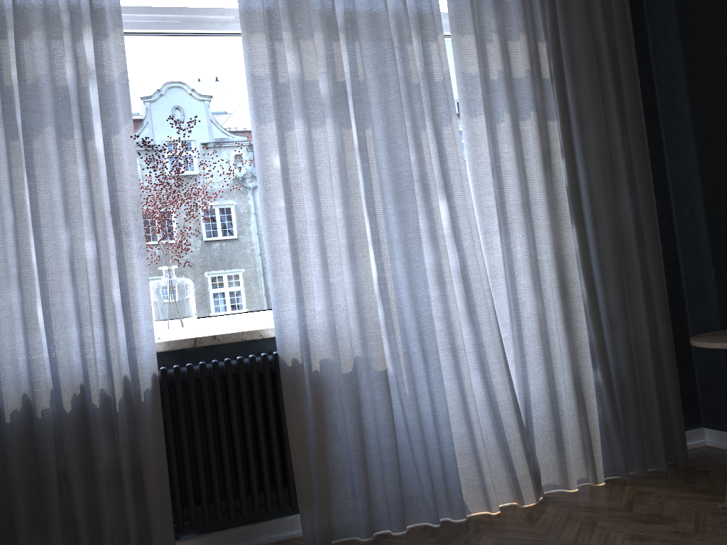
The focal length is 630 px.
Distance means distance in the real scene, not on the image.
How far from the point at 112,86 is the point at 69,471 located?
1.34 meters

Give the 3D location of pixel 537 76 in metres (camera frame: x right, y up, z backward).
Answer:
(0.76, 0.90, -2.75)

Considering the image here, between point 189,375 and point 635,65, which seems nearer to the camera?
point 189,375

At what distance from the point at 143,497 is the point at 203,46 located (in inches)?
74.1

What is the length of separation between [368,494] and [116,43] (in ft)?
6.31

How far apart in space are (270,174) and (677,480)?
6.83 feet

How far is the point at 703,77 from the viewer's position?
289 cm

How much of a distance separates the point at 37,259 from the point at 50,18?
0.85 metres

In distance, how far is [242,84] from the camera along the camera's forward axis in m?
2.81

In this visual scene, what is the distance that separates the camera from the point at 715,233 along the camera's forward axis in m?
2.92

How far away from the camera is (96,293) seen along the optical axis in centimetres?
221

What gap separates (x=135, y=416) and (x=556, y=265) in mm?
1805

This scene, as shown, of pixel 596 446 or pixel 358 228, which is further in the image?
pixel 596 446

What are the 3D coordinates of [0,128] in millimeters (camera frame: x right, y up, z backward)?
(-1253, 533, -2172)

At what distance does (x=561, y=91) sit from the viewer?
2760mm

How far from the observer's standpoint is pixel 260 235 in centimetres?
278

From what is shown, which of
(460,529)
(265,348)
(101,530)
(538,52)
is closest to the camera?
(101,530)

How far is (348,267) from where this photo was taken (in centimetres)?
248

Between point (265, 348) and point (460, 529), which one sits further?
point (265, 348)

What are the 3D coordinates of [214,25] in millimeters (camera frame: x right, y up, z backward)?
(-652, 1126, -2762)

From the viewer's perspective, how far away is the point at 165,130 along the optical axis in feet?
8.86

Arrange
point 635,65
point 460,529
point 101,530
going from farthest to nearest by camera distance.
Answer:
1. point 635,65
2. point 460,529
3. point 101,530

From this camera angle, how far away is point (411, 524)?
2.46 metres
